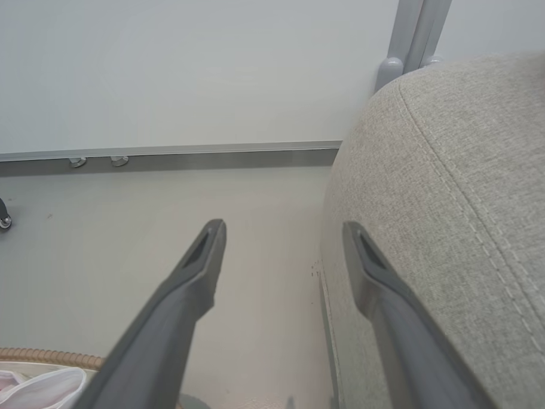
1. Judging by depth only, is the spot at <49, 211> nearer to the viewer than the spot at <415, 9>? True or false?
False.
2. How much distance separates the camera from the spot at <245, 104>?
53.5cm.
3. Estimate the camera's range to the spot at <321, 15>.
43.1cm.
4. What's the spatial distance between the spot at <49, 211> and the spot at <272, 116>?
49.8cm.
